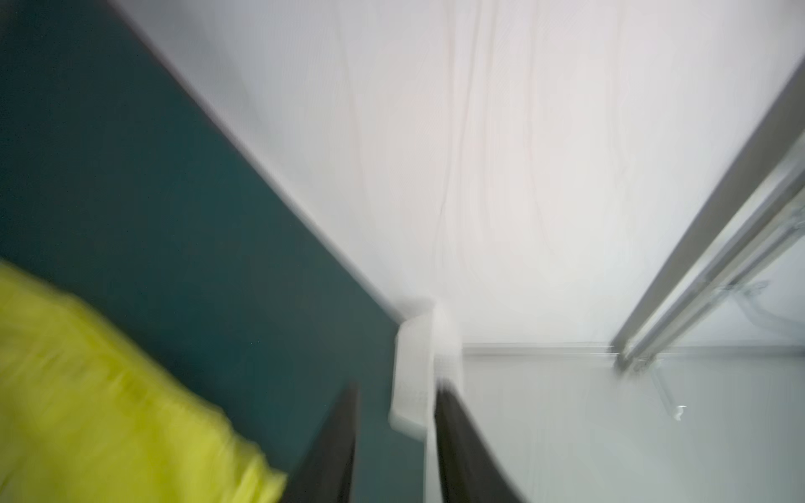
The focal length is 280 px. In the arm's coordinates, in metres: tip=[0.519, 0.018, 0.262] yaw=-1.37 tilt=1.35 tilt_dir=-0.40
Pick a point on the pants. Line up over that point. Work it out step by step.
Pants: at (110, 392)
Going straight down, the gripper lands at: (55, 402)
Offset right in the picture ~ 0.024 m
Offset up in the picture ~ 0.005 m
Picture right, in the arm's axes = (cos(yaw), sin(yaw)) = (cos(-1.37), sin(-1.37)) = (0.199, -0.980)
Picture up, in the arm's axes = (-sin(yaw), cos(yaw)) = (0.980, 0.199)
Move = offset right * picture right + offset up * picture up = 0.024 * (0.199, -0.980) + 0.005 * (0.980, 0.199) = (0.010, -0.023) m
New position = tip + move = (0.519, 0.018) + (0.010, -0.023) = (0.529, -0.005) m
Length of the move = sqrt(0.010**2 + (-0.023)**2) = 0.025 m
Lined up before the move (within 0.02 m)? 0.025 >= 0.02, so no
